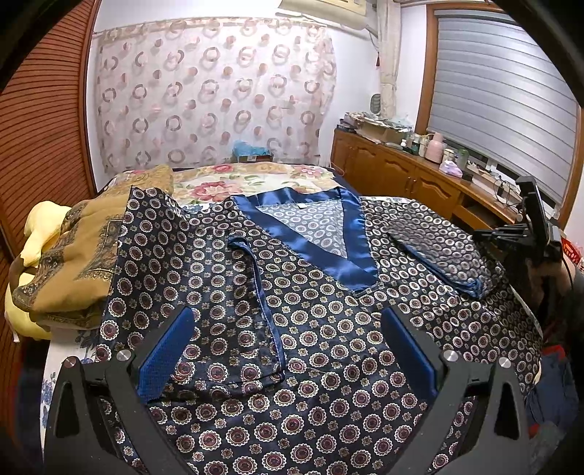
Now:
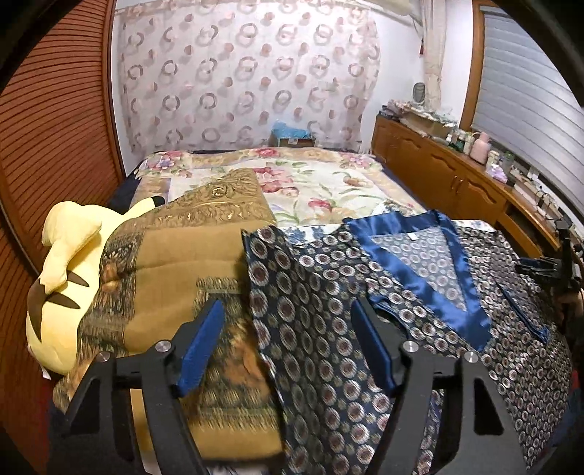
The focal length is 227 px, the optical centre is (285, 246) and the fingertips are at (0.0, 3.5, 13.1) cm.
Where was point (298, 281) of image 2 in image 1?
[164, 218]
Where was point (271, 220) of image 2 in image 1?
[163, 187]
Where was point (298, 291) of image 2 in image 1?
[163, 223]
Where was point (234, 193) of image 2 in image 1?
[147, 177]
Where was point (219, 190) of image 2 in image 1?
[140, 177]
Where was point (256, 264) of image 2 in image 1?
[132, 200]
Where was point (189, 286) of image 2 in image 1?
[102, 220]
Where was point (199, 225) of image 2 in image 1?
[120, 195]
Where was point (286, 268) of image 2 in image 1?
[156, 208]
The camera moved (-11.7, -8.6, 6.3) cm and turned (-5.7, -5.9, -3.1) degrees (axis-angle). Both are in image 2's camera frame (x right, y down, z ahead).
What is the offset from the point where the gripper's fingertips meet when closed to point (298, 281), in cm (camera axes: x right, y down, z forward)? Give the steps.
In image 1: (164, 218)
Lens distortion: too large to triangulate
Depth by eye ~ 16.9 cm
Right of the camera = (x - centre x) * depth / focal length = (298 - 285) * 16.9 / 227 = 1.0 cm
Down from the camera = (y - centre y) * depth / focal length = (281 - 246) * 16.9 / 227 = 2.6 cm
Offset = (right, down, depth) - fingertips = (1.0, 2.6, 16.9) - (0.0, 3.5, 13.1) = (1.0, -0.9, 3.8) cm
Between the fingers? no
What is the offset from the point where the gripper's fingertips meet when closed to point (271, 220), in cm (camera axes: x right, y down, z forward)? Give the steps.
In image 1: (163, 187)
Lens distortion: too large to triangulate
Depth by eye ~ 20.7 cm
Right of the camera = (x - centre x) * depth / focal length = (271 - 285) * 20.7 / 227 = -1.3 cm
Down from the camera = (y - centre y) * depth / focal length = (220 - 246) * 20.7 / 227 = -2.4 cm
Offset = (right, down, depth) - fingertips = (-1.3, -2.4, 20.7) - (0.0, 3.5, 13.1) = (-1.3, -5.9, 7.6) cm
Between the fingers? no
